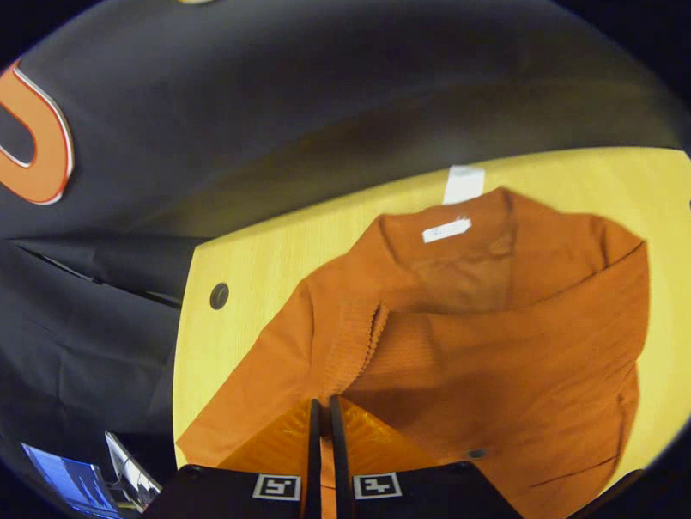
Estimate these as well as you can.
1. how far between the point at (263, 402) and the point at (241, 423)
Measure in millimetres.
67 millimetres
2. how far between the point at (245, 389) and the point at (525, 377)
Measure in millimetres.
371 millimetres
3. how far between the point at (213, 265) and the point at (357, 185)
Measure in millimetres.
348 millimetres
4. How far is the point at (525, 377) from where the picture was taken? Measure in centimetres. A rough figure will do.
19 centimetres
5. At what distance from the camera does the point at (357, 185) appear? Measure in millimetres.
382 millimetres
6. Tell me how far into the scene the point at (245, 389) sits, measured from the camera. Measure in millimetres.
354 millimetres
